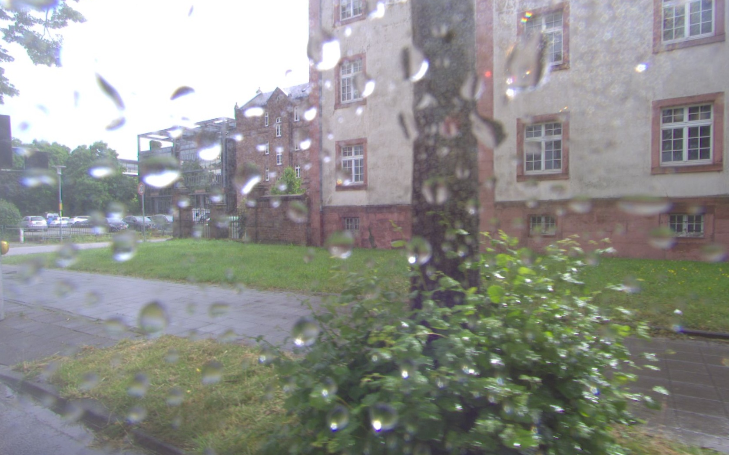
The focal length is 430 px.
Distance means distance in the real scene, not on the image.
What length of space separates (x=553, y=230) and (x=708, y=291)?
289 inches

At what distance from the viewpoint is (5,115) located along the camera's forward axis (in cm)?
617

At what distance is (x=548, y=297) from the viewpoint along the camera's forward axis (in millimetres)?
6169

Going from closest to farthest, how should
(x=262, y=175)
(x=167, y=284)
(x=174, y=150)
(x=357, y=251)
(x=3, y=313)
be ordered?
(x=3, y=313) < (x=167, y=284) < (x=357, y=251) < (x=262, y=175) < (x=174, y=150)

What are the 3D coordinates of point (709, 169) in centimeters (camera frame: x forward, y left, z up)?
(1131, -928, 151)

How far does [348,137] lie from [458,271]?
52.4ft

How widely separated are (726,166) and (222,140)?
67.9 m

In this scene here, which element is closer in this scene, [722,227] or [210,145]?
[722,227]

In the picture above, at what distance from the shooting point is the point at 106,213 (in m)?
75.0

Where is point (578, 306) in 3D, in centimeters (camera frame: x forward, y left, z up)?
(559, -284, -101)

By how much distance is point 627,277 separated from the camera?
7.65 meters

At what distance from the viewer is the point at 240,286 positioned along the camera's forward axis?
8486 mm

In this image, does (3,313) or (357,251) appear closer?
(3,313)

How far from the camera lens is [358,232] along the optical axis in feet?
58.3

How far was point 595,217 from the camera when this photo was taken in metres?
12.8

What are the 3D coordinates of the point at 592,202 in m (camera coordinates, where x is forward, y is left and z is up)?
(12.83, -6.93, 0.74)

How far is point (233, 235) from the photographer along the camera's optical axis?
2247 centimetres

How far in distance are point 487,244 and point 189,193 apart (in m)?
24.4

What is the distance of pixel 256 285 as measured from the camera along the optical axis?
8390 millimetres

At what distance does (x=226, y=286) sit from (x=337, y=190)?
32.9ft

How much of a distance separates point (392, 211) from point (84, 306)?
11.3m

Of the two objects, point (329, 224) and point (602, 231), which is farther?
point (329, 224)

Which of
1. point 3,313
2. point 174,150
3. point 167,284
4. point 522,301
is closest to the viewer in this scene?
point 522,301
